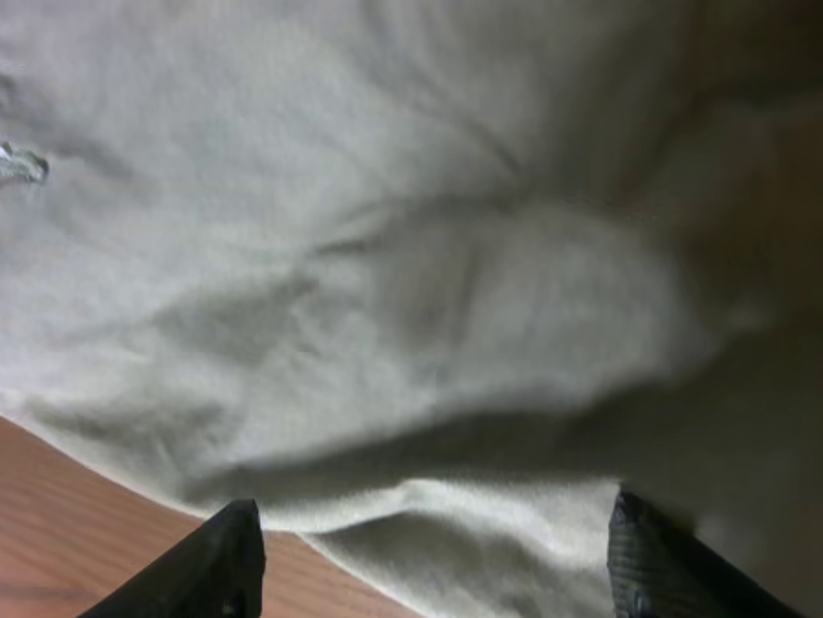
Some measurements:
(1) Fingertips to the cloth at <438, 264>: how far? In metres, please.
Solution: Approximately 0.055 m.
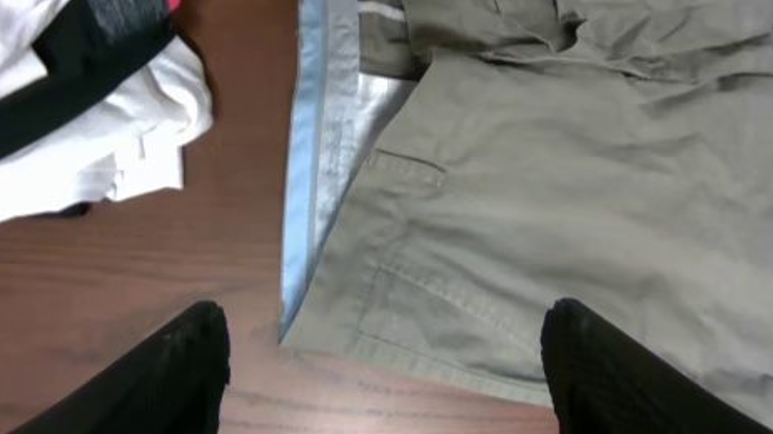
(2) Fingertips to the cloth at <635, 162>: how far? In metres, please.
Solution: Approximately 0.334 m.
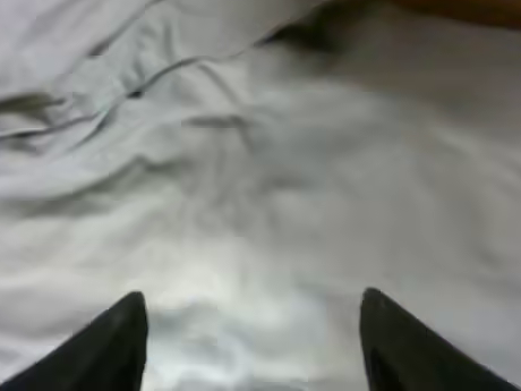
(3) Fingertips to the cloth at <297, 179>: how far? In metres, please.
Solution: Approximately 0.120 m.
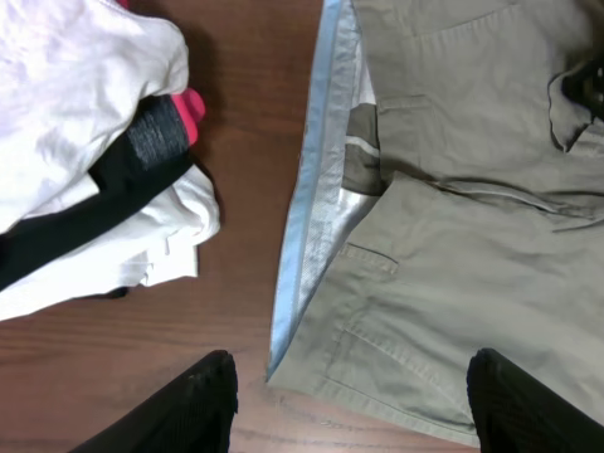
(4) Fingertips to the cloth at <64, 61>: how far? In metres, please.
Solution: Approximately 0.262 m.
